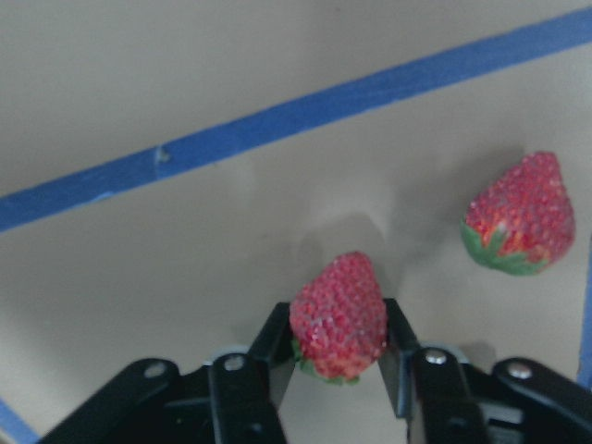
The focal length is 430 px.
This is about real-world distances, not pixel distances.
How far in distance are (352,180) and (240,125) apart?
0.125 feet

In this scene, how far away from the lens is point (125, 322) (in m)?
0.15

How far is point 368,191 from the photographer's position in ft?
0.45

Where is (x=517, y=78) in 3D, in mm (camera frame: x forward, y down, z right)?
(126, -42, 62)

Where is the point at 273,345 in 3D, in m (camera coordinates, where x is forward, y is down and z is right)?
(0.120, 0.035, -0.008)

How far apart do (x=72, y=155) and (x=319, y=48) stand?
0.07 m

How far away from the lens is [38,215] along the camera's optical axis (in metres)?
0.12

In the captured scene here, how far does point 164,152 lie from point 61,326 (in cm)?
7.4

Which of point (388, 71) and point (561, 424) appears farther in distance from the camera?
point (388, 71)

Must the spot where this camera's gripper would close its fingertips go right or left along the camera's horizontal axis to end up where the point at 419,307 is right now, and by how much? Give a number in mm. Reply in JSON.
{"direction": "right", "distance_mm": 33}

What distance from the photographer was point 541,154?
133mm

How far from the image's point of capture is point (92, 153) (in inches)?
4.66

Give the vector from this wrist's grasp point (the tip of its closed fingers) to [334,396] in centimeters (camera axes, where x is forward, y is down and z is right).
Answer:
(2.4, 3.6, 0.2)

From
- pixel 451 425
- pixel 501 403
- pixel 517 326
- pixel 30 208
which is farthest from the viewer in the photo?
pixel 517 326

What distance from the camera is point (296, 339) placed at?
0.437ft

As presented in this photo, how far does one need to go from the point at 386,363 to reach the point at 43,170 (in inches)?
4.63

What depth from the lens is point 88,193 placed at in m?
0.12

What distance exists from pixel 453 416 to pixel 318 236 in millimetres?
72

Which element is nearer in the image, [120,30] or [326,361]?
[120,30]

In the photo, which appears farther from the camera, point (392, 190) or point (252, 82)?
point (392, 190)

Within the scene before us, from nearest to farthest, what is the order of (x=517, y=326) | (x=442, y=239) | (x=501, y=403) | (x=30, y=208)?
(x=501, y=403) → (x=30, y=208) → (x=442, y=239) → (x=517, y=326)

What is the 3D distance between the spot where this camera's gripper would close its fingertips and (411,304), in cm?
3.1

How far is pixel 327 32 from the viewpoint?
0.11 meters

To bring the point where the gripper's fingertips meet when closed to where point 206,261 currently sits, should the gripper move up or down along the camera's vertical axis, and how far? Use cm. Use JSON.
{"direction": "up", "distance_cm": 2.6}

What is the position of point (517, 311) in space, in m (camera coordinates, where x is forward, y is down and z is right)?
(0.174, 0.036, 0.086)

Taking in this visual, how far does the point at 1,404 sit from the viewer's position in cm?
15.9

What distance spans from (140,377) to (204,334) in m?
0.05
